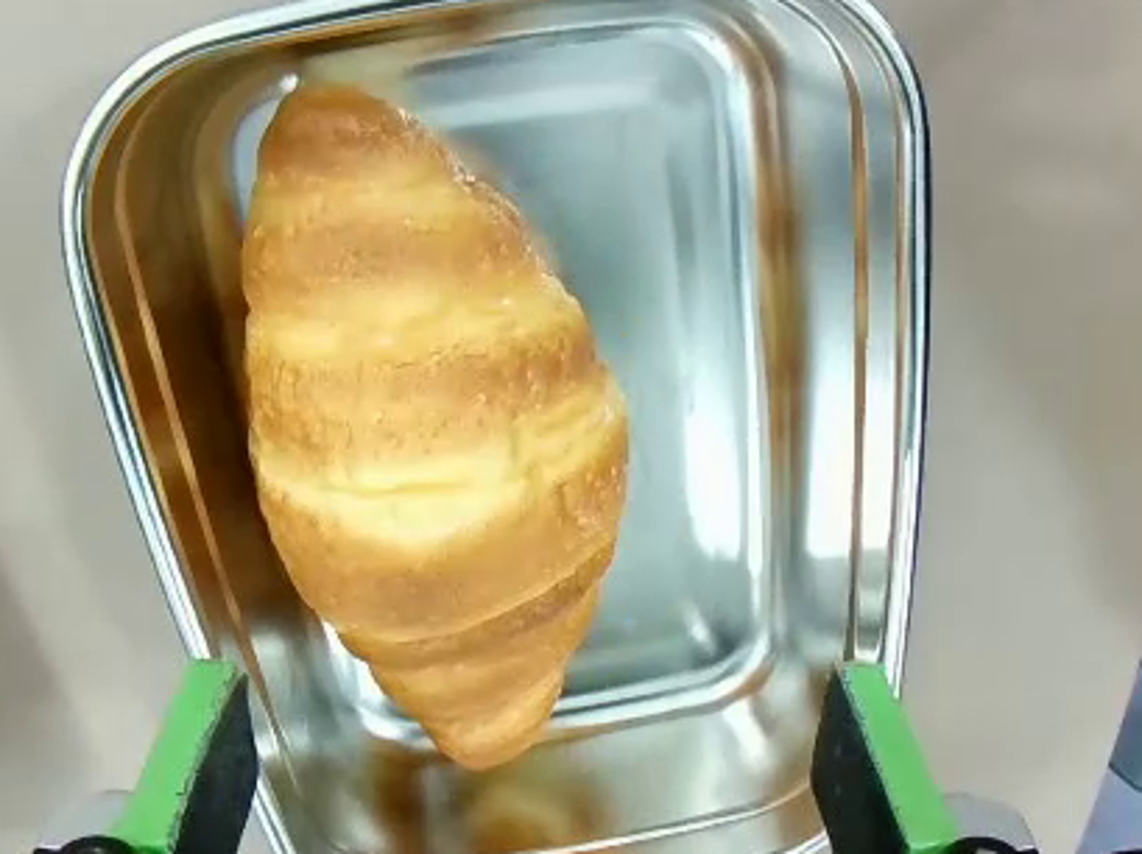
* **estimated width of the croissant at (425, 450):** 6.7cm
